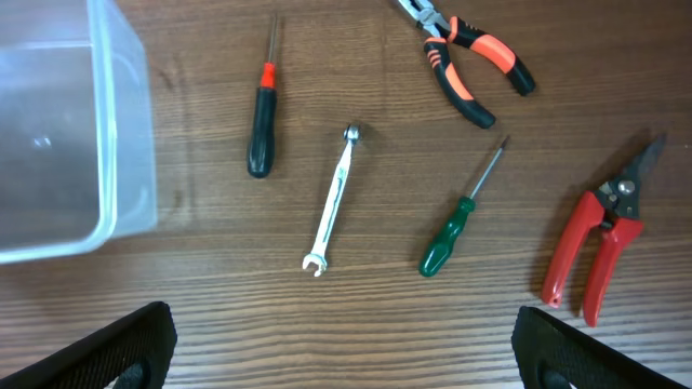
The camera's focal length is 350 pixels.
Estimate the straight-line distance from the gripper tips to the container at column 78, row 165.
Answer:
About 32.8 cm.
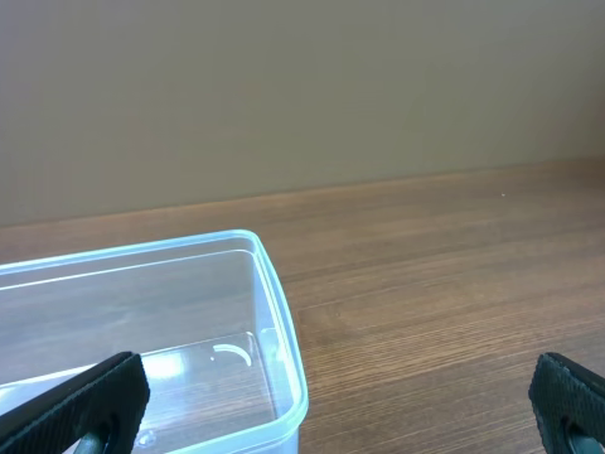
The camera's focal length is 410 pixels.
Estimate the straight-line distance from the gripper tips to the container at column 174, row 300.
Answer:
About 26.5 cm.
